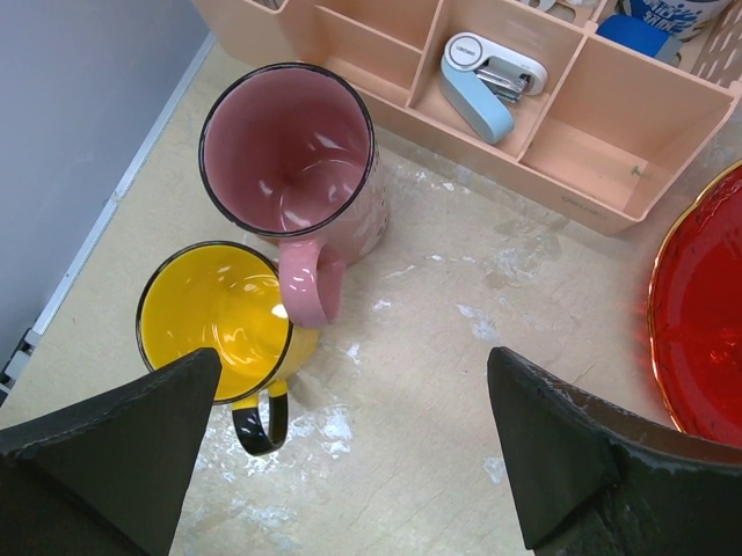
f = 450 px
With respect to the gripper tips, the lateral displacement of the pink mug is 4.7 cm left.
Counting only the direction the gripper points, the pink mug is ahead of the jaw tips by 17.2 cm.
